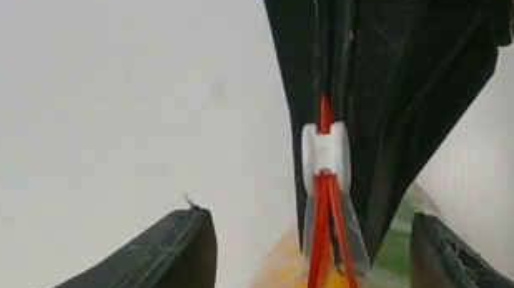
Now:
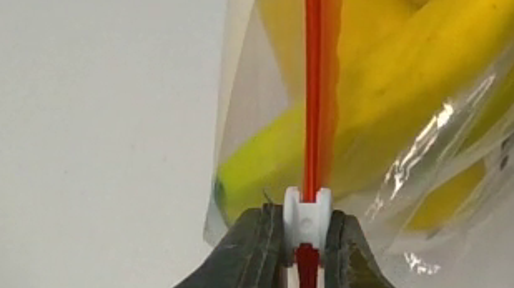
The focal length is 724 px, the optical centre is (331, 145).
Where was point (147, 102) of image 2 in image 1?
out of view
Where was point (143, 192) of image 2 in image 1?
out of view
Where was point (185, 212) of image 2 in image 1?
out of view
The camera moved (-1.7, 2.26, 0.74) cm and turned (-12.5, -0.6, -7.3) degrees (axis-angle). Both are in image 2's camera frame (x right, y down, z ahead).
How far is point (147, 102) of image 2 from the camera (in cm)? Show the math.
In image 1: out of view, so can't triangulate
Depth by eye ≈ 47.5 cm
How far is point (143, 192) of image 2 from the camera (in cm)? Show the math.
In image 1: out of view, so can't triangulate
Depth by eye ≈ 45.2 cm
